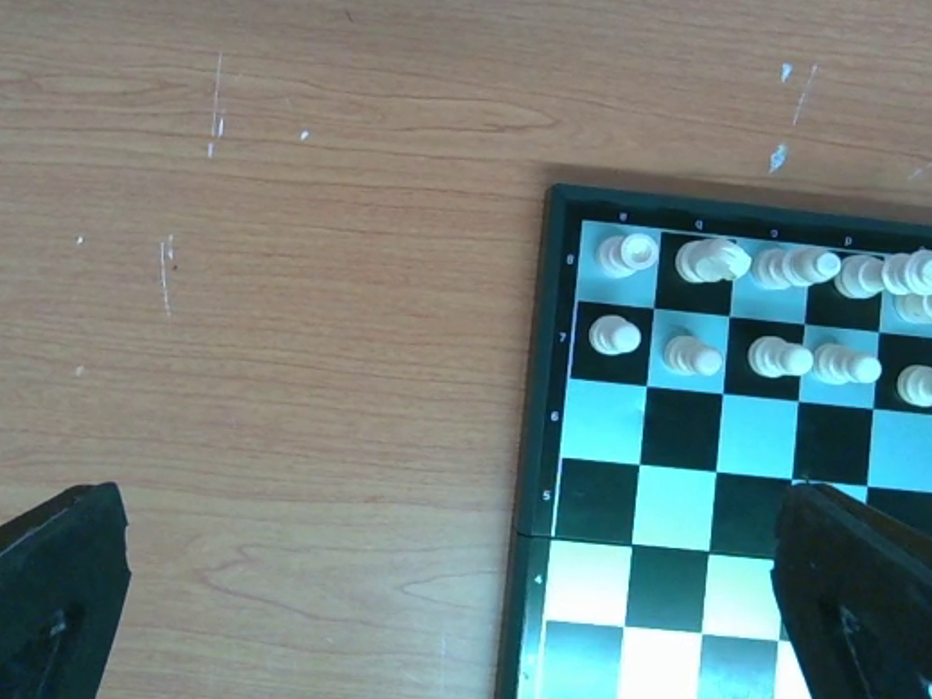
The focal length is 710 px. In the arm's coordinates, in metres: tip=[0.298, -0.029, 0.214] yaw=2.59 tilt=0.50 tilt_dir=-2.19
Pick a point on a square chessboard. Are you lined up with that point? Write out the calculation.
Square chessboard: pixel (658, 469)
Where the gripper would land: (432, 388)
Error right in the picture ~ 0.090 m
Error up in the picture ~ -0.032 m
Picture right, in the arm's axes = (cos(yaw), sin(yaw)) = (cos(2.59), sin(2.59)) = (-0.852, 0.524)
Picture up, in the arm's axes = (-sin(yaw), cos(yaw)) = (-0.524, -0.852)
Move = error right * picture right + error up * picture up = 0.090 * (-0.852, 0.524) + (-0.032) * (-0.524, -0.852) = (-0.060, 0.074) m
Goal = tip + move = (0.298, -0.029) + (-0.060, 0.074) = (0.238, 0.045) m
Length of the move = sqrt((-0.060)**2 + 0.074**2) = 0.095 m
Lined up (within 0.02 m)? 0.095 >= 0.02, so no
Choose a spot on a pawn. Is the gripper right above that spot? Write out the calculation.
Pawn: pixel (615, 335)
Where the gripper would land: (432, 388)
Error right in the picture ~ 0.068 m
Error up in the picture ~ 0.023 m
Picture right, in the arm's axes = (cos(yaw), sin(yaw)) = (cos(2.59), sin(2.59)) = (-0.852, 0.524)
Picture up, in the arm's axes = (-sin(yaw), cos(yaw)) = (-0.524, -0.852)
Move = error right * picture right + error up * picture up = 0.068 * (-0.852, 0.524) + 0.023 * (-0.524, -0.852) = (-0.070, 0.016) m
Goal = tip + move = (0.298, -0.029) + (-0.070, 0.016) = (0.228, -0.013) m
Length of the move = sqrt((-0.070)**2 + 0.016**2) = 0.072 m
Lined up (within 0.02 m)? 0.072 >= 0.02, so no
